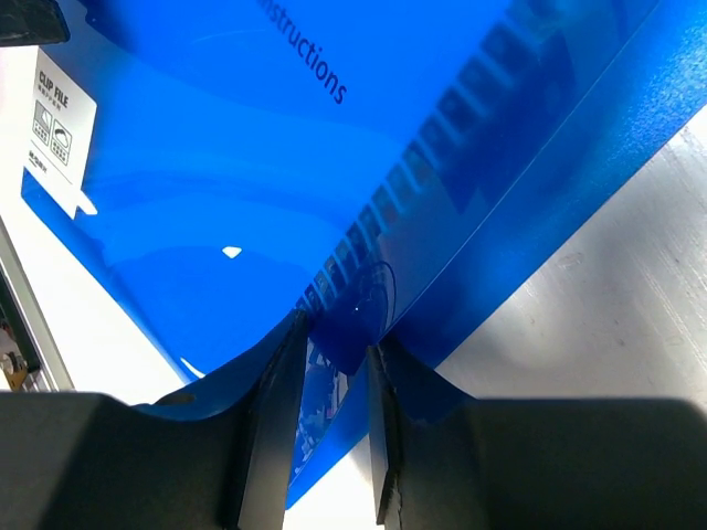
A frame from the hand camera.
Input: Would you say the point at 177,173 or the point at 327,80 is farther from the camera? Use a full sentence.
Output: As for the point at 177,173 and the point at 327,80, the farther away is the point at 177,173.
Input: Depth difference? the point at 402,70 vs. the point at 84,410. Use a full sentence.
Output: Relative to the point at 84,410, the point at 402,70 is further back by 3.1 inches.
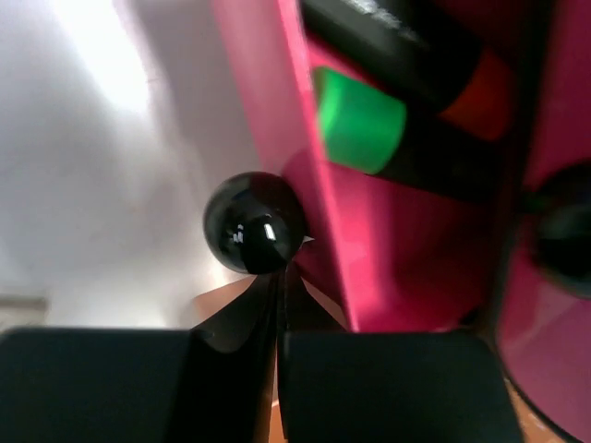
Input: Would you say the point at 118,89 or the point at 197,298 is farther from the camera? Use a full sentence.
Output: As for the point at 118,89 and the point at 197,298, the farther away is the point at 197,298.
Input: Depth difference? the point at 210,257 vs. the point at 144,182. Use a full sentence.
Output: Relative to the point at 144,182, the point at 210,257 is further back by 1.4 inches.
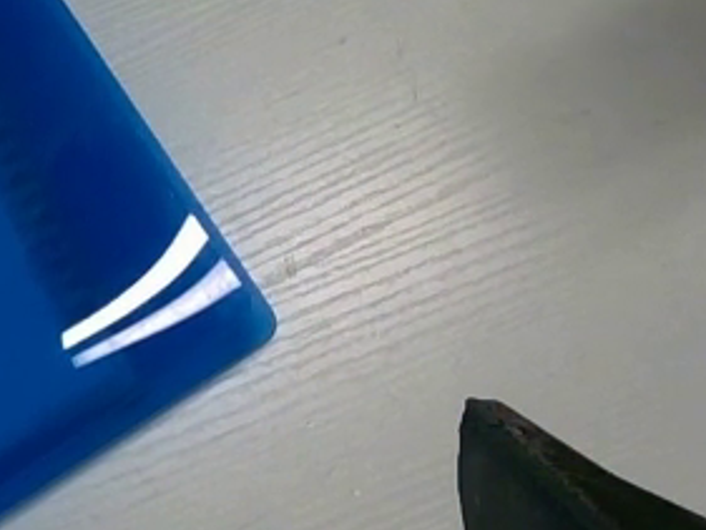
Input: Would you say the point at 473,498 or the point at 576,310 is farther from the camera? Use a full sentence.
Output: As for the point at 473,498 and the point at 576,310, the farther away is the point at 576,310.
